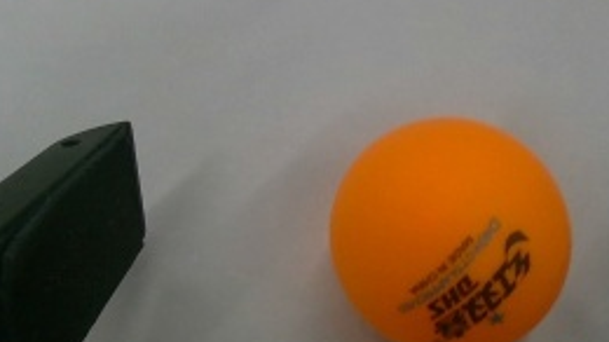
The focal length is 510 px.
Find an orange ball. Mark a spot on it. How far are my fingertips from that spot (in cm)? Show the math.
Where the fingertips would meet: at (380, 142), depth ≈ 11.2 cm
Orange ball: at (450, 219), depth ≈ 7.1 cm
Ahead = object depth - fingertip depth = 7.1 - 11.2 = -4.1 cm
Right of the fingertips ≈ 0.6 cm
Down from the fingertips ≈ 1.0 cm
Total distance = sqrt(ahead^2 + right^2 + down^2) = sqrt((-4.1)^2 + 0.6^2 + 1.0^2) = 4.3 cm
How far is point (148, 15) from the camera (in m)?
0.13
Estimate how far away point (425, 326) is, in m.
0.07
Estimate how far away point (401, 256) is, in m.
0.07
